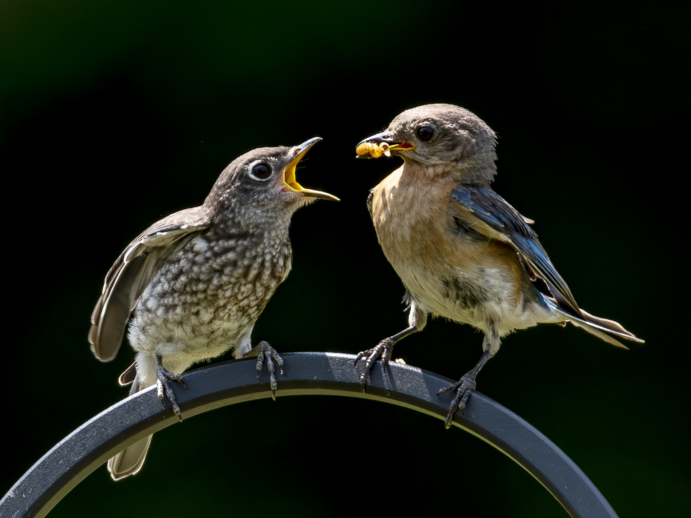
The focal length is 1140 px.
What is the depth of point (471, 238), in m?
0.344
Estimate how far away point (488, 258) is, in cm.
34.5
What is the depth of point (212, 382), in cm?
30.2
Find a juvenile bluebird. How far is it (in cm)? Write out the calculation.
Position in the image: (202, 278)
Edge pixels: (108, 467), (318, 138)
Apparent span = √((318 − 108)² + (467 − 138)²) = 390 px
Physical span ≈ 12.0 cm
Distance from the camera = focal length × physical span ÷ apparent span = 1140 × 12.0 ÷ 390 = 35.1 cm
